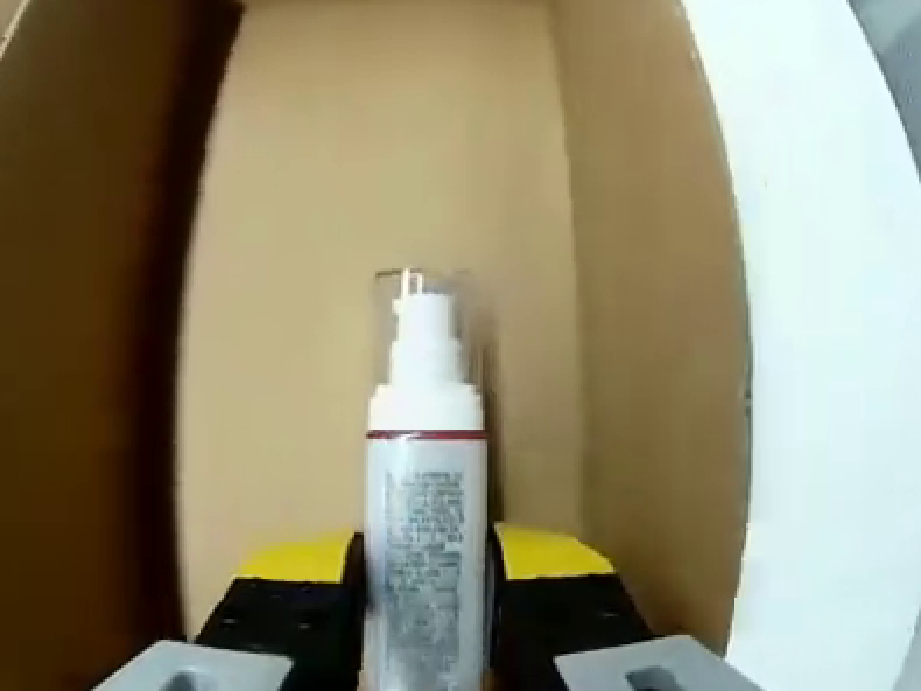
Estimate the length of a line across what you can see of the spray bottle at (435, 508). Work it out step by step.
Actual span ≈ 2.8 cm
Endpoints: (364, 508), (488, 508)
Apparent span = 488 - 364 = 124 px
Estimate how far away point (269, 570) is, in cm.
8.5
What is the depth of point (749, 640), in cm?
12.7
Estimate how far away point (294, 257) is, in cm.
15.6
